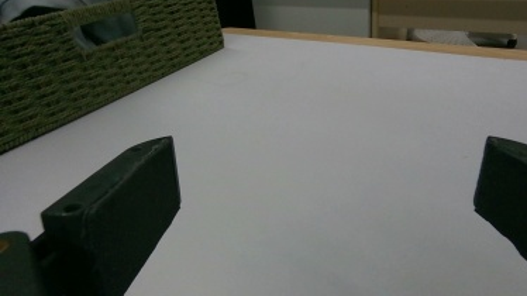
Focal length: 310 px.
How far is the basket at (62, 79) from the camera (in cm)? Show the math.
True span ≈ 11.5 cm
Edges: (78, 9), (119, 97)
Apparent span = √((119 - 78)² + (97 - 9)²) = 97 px
Distance = focal length · true span / apparent span = 310 · 11.5 / 97 = 36.8 cm
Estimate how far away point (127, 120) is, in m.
0.364
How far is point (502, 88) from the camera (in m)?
0.329
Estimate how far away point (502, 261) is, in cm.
17.1
